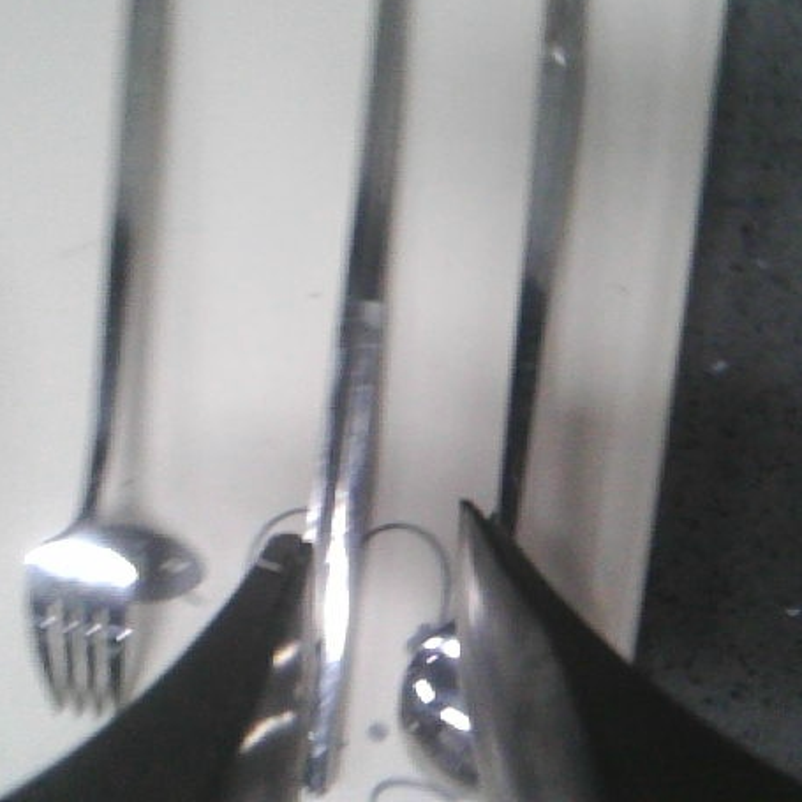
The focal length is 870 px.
Assuming the spoon located at x=432, y=700 stays put, should the fork located at x=83, y=573 be carried down or up in the picture to reach it?
Down.
Would the fork located at x=83, y=573 have to shift to the right or to the left to be centred horizontally in the shot?
Right.
For the fork located at x=83, y=573, the stationary target, which direction must the spoon located at x=432, y=700 be moved horizontally in the image?
Left.
